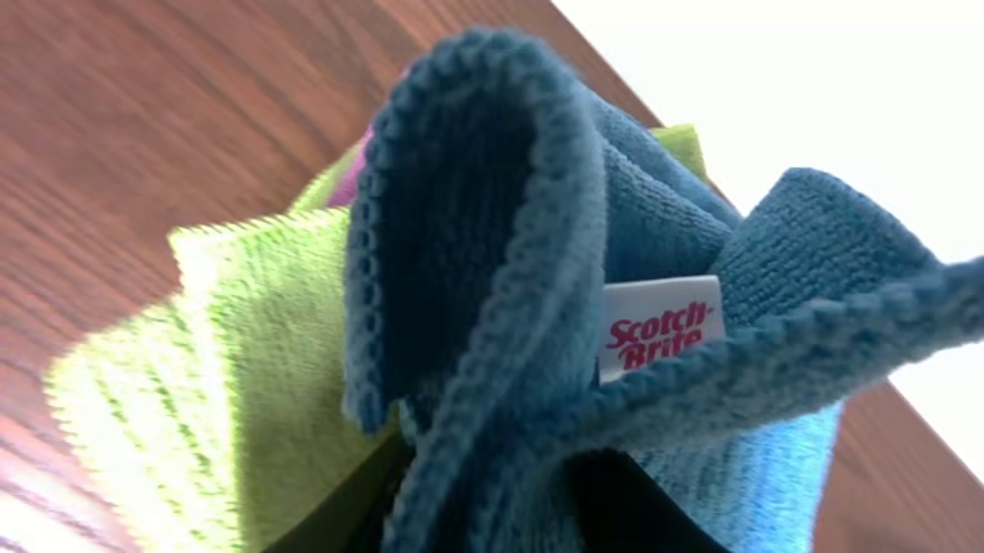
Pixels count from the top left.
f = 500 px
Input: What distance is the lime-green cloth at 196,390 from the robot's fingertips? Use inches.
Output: ~2.2in
